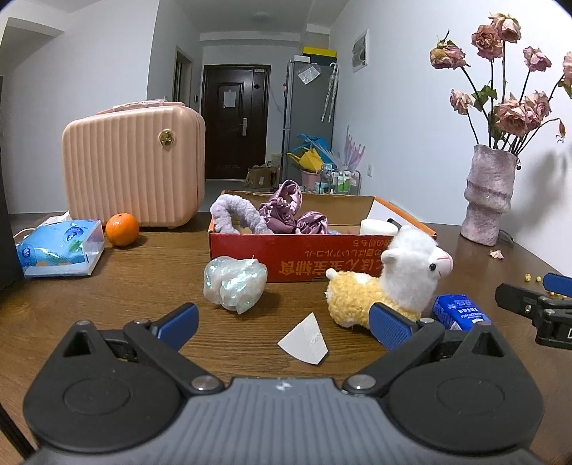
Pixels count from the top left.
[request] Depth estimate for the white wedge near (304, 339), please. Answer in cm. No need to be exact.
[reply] It's 22 centimeters away.
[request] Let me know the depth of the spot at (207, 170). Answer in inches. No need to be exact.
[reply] That's 179 inches.
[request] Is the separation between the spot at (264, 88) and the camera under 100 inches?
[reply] nope
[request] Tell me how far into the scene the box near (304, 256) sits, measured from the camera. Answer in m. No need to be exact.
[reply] I'd say 0.33 meters.
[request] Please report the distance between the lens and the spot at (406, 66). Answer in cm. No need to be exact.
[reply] It's 117 centimeters away.
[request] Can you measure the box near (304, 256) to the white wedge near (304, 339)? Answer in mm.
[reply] Roughly 130 millimeters.
